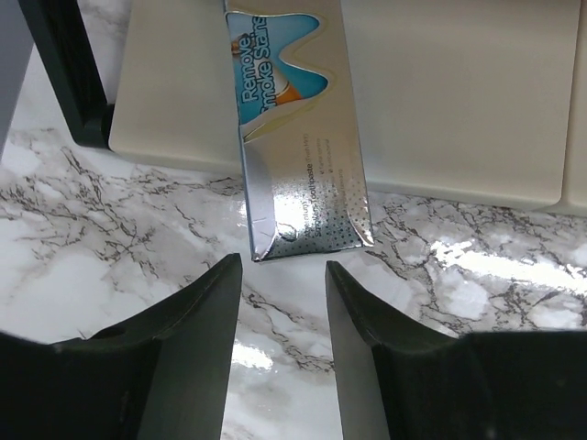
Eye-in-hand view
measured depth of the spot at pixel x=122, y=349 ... 6.0 cm
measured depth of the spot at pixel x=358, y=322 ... 8.3 cm
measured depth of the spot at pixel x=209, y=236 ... 21.0 cm
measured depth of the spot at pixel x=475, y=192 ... 17.5 cm
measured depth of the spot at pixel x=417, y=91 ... 17.9 cm
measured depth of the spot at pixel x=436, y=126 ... 17.7 cm
